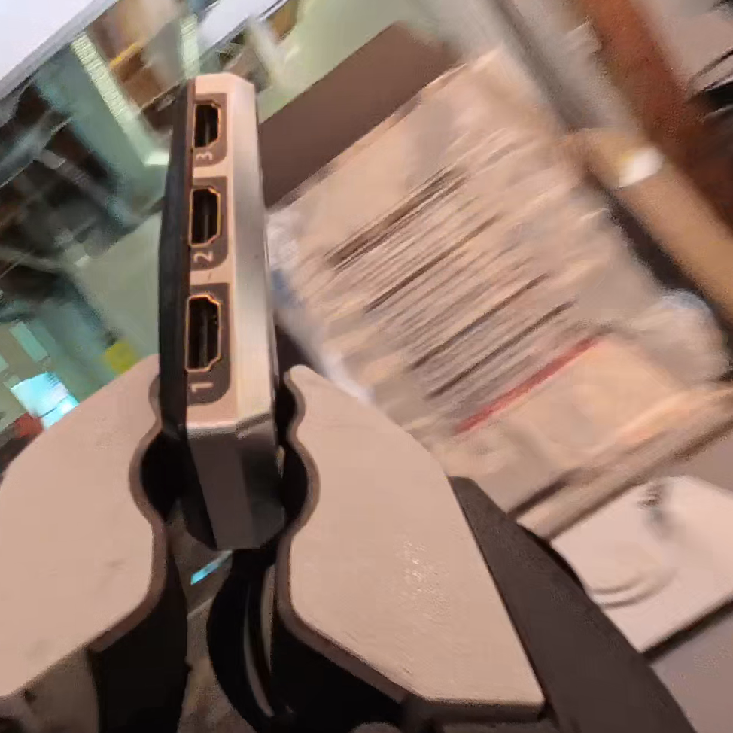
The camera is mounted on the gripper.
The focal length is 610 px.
Query: When you look at this photo, can you tell me which of the two, the slim grey HDMI switch seen at (x=217, y=251) or the spot at (x=371, y=652), is positioned farther away from the camera that took it?
Result: The slim grey HDMI switch seen at (x=217, y=251)
Query: I want the depth gap: how far behind the spot at (x=412, y=722) is the spot at (x=153, y=44) in centimetres?
Result: 339.3 cm
Query: How far are the spot at (x=153, y=44) and the slim grey HDMI switch seen at (x=217, y=251) from each other in centimetres?
Result: 400.6 cm
Query: How far off is the spot at (x=273, y=725) from whoever took this picture in centimetres?
Result: 21.7 cm
Query: The spot at (x=409, y=553) and the spot at (x=545, y=485): which of them is farther from the lens?
Result: The spot at (x=545, y=485)
Query: depth of the spot at (x=302, y=121)
Measure in centimetres.
Result: 57.6 cm
Query: What's the as-the-crow-flies distance from the spot at (x=412, y=722) to the spot at (x=409, y=553) in centimetres?
Result: 2.3 cm
